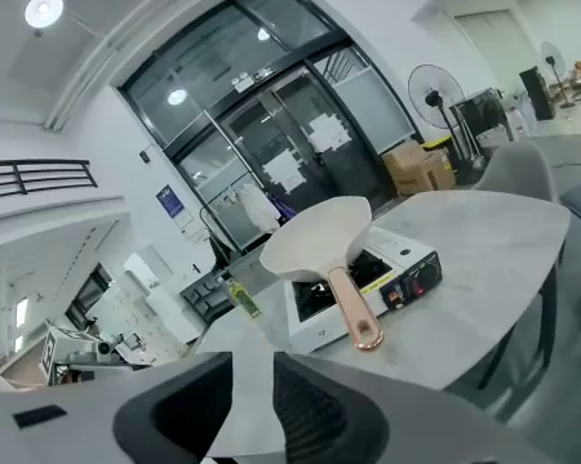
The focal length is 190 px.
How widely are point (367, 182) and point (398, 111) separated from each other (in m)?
1.303

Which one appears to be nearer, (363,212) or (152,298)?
(363,212)

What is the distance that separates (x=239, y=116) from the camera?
274.2 centimetres

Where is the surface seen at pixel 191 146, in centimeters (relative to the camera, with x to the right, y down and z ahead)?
(-149.6, -140.9, 276.8)

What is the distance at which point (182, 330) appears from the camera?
8.249 ft

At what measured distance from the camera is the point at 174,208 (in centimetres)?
261.6

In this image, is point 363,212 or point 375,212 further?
point 375,212

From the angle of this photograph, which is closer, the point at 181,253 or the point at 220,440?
the point at 220,440

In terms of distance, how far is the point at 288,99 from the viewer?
273.0cm

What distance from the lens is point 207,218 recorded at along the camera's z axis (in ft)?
9.168

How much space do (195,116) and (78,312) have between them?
6126mm

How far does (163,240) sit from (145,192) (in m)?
0.824

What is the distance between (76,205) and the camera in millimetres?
1689

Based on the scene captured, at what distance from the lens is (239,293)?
0.630m

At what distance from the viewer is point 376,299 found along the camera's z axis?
350 mm

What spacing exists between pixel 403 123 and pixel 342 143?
1.127 m

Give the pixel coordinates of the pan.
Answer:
[315, 241]

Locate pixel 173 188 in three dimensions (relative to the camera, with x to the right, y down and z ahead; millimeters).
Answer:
(-1688, -691, 2566)
